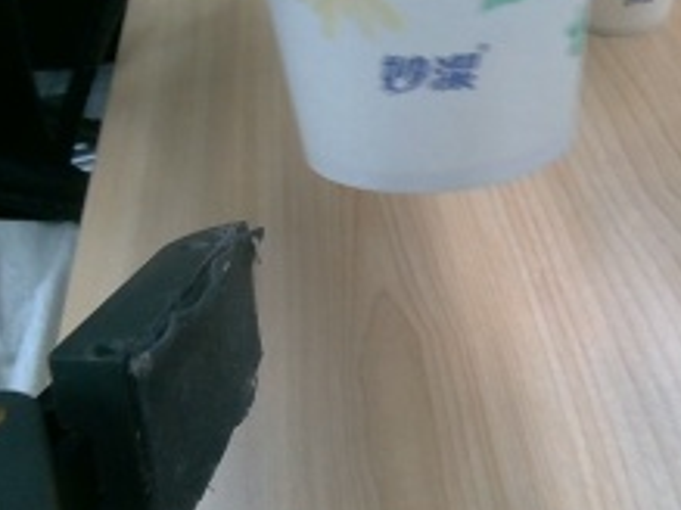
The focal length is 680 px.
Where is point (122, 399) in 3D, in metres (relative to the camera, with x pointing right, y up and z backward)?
(-0.020, -0.014, -0.069)

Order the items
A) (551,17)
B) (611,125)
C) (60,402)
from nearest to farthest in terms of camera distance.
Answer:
(60,402), (551,17), (611,125)

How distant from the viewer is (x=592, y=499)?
0.188 m

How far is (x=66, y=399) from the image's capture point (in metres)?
0.071

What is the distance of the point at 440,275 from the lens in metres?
0.247

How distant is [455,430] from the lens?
21.1 cm

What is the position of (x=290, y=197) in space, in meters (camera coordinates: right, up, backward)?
(-0.020, 0.024, -0.288)

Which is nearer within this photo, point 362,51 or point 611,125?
point 362,51

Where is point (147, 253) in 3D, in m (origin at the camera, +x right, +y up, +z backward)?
(-0.076, 0.001, -0.289)

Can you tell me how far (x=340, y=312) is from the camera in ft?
0.815

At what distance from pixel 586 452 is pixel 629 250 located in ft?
0.253

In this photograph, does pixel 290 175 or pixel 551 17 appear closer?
pixel 551 17

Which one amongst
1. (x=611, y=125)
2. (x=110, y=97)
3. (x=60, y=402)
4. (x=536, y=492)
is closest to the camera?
(x=60, y=402)

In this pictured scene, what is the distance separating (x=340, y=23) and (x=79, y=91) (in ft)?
0.914

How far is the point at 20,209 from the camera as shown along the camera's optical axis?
0.332 meters

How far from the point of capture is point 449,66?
9.9 centimetres

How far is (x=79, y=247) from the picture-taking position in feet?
0.987

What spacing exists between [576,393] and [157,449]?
166 millimetres

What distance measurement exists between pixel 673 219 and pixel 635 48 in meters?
0.103

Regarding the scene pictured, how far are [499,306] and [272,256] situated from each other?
9.2cm

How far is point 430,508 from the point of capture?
199mm

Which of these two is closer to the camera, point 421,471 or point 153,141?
point 421,471

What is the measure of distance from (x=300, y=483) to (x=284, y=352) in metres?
0.047
